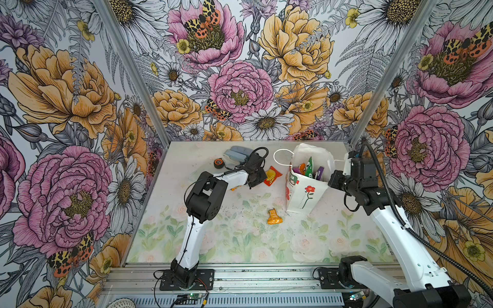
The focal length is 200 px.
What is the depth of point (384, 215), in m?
0.483
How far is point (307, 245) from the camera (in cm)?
84.5
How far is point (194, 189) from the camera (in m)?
0.603
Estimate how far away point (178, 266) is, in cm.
64.2
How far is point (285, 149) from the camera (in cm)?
80.7
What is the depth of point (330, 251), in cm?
82.9
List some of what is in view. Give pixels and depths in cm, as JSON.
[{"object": "aluminium rail frame", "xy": [296, 279], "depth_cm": 77.3}, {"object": "small orange snack packet", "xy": [273, 218], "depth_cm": 90.0}]
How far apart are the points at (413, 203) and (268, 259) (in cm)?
65.5
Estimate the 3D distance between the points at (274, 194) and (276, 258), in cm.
30.5
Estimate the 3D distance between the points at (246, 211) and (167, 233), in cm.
36.5
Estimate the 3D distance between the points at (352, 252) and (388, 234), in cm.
41.3
